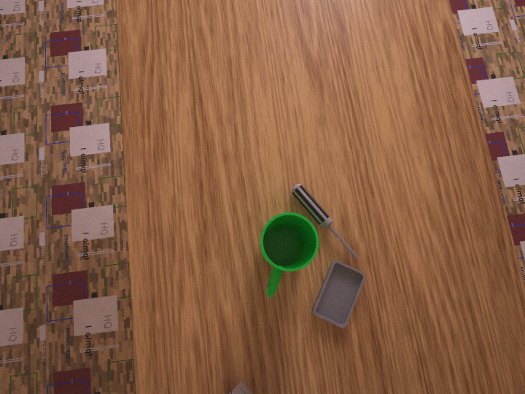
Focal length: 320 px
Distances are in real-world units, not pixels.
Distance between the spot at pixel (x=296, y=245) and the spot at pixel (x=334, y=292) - 3.3 in
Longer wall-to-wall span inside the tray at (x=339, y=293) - 2.9 in
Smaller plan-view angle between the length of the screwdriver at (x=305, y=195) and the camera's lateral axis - 50°
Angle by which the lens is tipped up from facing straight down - 11°
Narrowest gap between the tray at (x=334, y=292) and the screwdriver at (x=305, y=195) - 0.5 in
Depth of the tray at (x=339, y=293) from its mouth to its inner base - 0.3 in
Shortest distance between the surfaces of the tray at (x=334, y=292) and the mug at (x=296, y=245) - 1.6 in
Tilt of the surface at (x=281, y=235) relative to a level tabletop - 0°
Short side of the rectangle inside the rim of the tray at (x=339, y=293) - 1.7 in
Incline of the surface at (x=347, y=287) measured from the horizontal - 0°
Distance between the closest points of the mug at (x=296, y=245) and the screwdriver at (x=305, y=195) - 1.0 in
